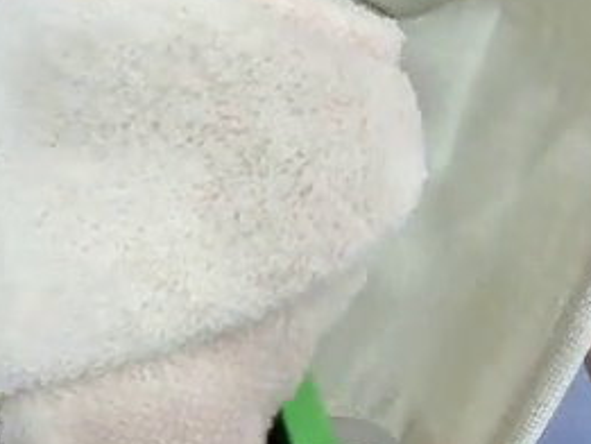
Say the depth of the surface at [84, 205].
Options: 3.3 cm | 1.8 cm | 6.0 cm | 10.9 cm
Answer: 10.9 cm
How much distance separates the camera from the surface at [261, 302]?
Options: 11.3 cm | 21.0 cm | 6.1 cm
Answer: 11.3 cm
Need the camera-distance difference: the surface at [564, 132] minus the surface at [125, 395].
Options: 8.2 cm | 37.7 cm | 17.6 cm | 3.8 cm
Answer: 8.2 cm
